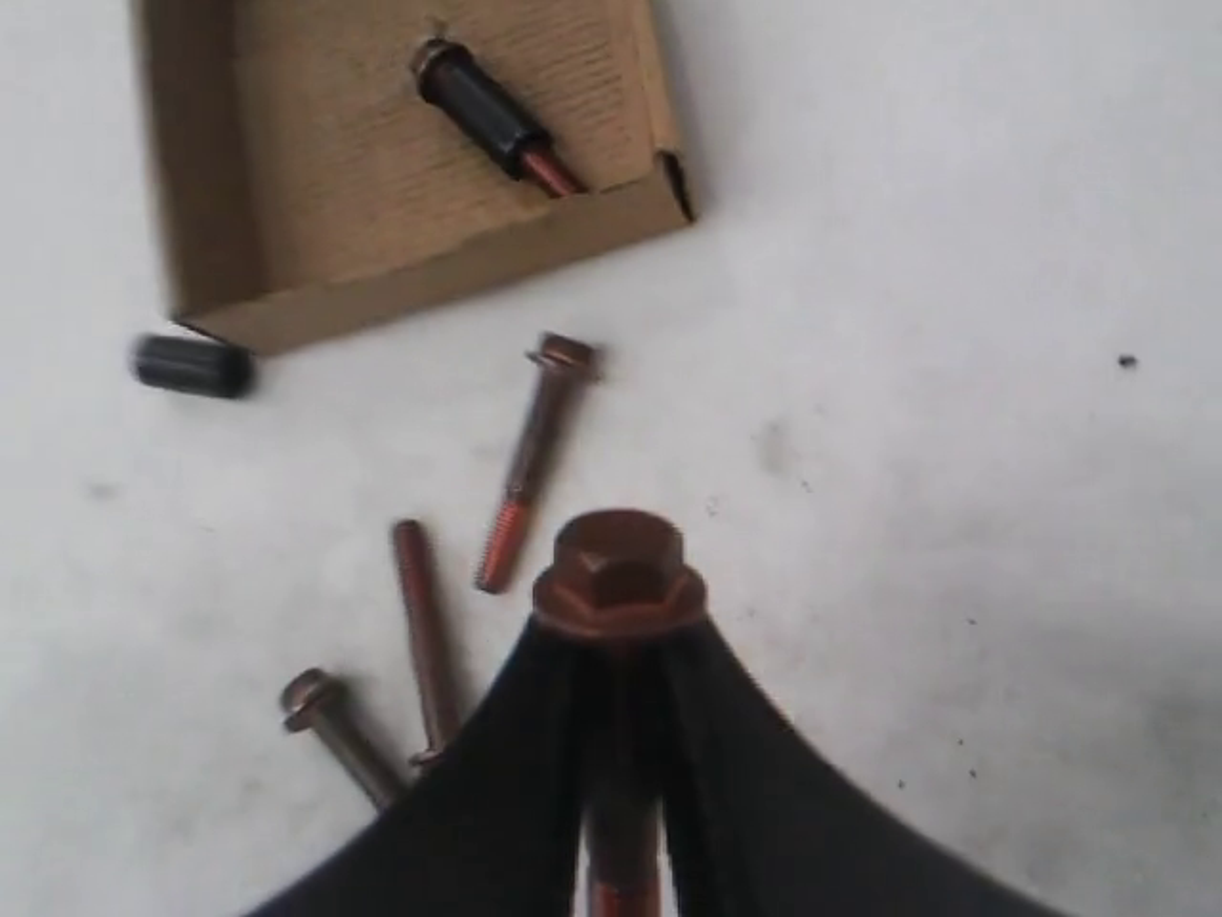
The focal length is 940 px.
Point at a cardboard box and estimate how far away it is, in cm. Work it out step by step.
Pixel: (193, 193)
Edge pixels: (158, 184), (677, 119)
Size in the image = sqrt((677 - 158)^2 + (184 - 119)^2) = 523 px
Physical size ≈ 14.8 cm
Distance = focal length * physical size / size in the image = 940 * 14.8 / 523 = 26.6 cm
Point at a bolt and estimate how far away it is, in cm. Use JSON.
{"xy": [619, 585], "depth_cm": 10.5}
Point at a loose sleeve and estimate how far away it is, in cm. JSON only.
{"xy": [193, 362], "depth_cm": 27.6}
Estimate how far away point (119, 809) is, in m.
0.269
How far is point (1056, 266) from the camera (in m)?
0.222
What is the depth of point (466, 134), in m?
0.260
